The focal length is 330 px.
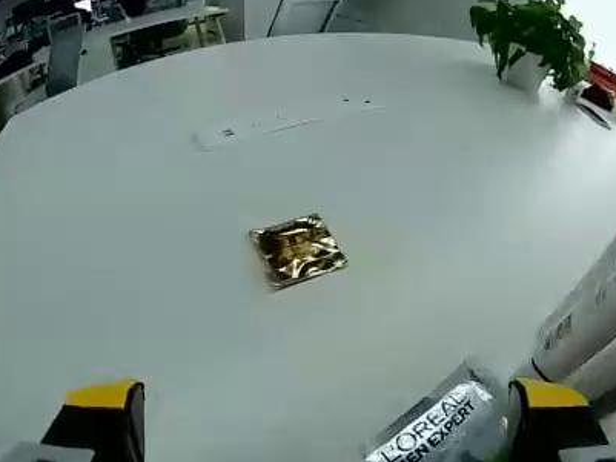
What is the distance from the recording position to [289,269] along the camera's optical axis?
0.815ft

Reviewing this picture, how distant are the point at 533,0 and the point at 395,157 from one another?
0.774 m

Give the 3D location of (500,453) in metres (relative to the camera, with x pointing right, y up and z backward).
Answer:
(0.118, -0.137, -0.139)

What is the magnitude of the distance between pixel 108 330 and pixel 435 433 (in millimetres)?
234

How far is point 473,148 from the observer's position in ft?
1.335

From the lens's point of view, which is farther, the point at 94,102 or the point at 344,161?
the point at 94,102

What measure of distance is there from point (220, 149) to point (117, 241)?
16.9 centimetres

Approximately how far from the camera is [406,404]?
0.570ft

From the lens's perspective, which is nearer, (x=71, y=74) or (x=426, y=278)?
(x=426, y=278)

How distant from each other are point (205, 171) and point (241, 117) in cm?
13.6

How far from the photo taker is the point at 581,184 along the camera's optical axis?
370 mm

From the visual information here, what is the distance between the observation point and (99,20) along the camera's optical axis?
8.558 ft

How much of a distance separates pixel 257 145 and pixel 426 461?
35.9cm

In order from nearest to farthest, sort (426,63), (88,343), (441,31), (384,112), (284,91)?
(88,343)
(384,112)
(284,91)
(426,63)
(441,31)

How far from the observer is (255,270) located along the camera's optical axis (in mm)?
247

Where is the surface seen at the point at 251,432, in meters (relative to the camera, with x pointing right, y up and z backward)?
(-0.034, -0.117, -0.161)

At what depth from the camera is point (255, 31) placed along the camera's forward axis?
2.317 metres

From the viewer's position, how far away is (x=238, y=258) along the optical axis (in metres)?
0.256

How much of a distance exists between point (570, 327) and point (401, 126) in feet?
1.200

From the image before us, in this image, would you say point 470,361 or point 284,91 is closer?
point 470,361

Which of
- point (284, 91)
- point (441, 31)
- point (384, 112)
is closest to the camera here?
point (384, 112)

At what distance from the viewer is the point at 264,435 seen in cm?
16.0

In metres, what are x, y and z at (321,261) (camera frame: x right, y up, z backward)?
(0.011, -0.024, -0.255)
